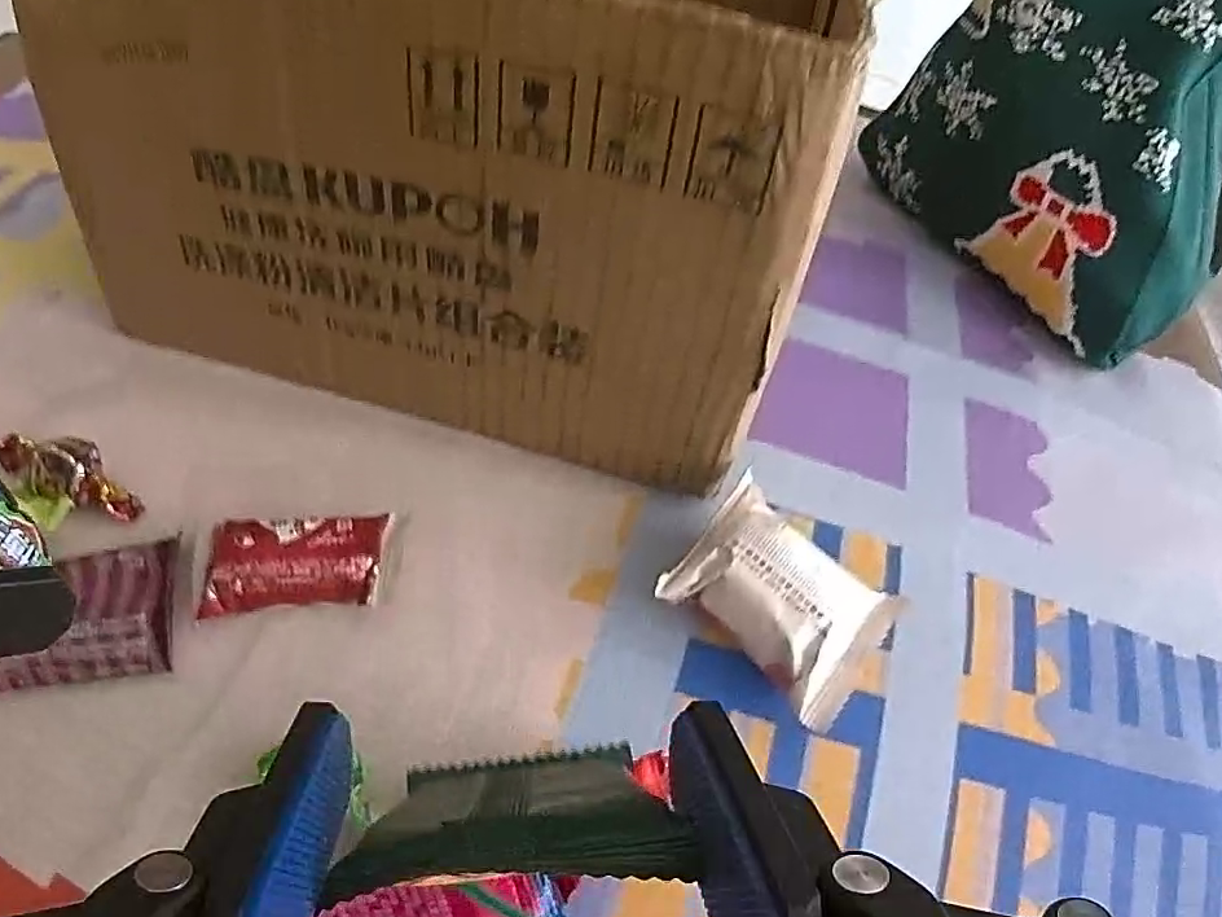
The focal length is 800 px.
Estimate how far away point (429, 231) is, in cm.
19.4
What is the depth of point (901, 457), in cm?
26.3
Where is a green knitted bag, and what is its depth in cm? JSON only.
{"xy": [1055, 141], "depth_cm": 24.9}
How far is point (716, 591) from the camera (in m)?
0.207
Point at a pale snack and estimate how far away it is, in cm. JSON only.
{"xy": [754, 574], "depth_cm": 20.1}
